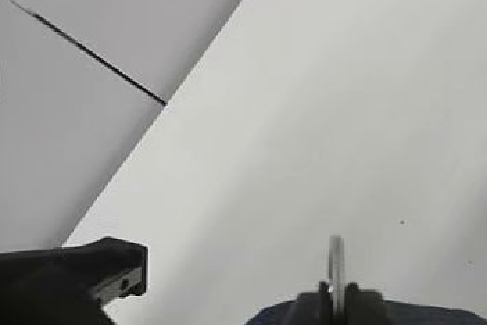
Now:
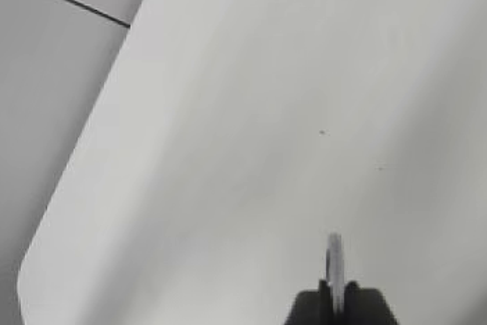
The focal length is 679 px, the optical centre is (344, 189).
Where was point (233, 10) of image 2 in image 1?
[295, 101]
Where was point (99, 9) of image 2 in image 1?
[139, 82]
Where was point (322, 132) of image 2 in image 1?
[398, 221]
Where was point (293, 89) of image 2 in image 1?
[364, 179]
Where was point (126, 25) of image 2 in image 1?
[164, 102]
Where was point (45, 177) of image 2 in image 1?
[46, 236]
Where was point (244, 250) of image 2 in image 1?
out of view
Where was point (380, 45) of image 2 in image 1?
[466, 149]
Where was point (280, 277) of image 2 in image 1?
out of view
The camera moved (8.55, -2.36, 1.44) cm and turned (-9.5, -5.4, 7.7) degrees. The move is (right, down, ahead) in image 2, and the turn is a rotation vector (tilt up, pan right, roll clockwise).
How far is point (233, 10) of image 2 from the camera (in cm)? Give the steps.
In image 1: (295, 101)
Lens distortion: small
Without the rotation = (295, 101) rotated by (9.5, 5.4, -7.7) degrees = (339, -13)
Disparity in x = 339 - 233 = 106 px
Pixels from centre = 339 - 344 = -5 px
Depth = (focal length * move right - pixels from centre * move ahead) / disparity = (679 * 8.55 - (-5) * 1.44) / 106 = (5805.45 - (-7.2)) / 106 = 5812.65 / 106 = 54.8 cm
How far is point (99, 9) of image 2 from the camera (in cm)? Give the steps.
In image 1: (139, 82)
Lens distortion: small
Without the rotation = (139, 82) rotated by (9.5, 5.4, -7.7) degrees = (181, -8)
Disparity in x = 181 - 99 = 82 px
Pixels from centre = 181 - 344 = -163 px
Depth = (focal length * move right - pixels from centre * move ahead) / disparity = (679 * 8.55 - (-163) * 1.44) / 82 = (5805.45 - (-234.72)) / 82 = 6040.17 / 82 = 73.7 cm
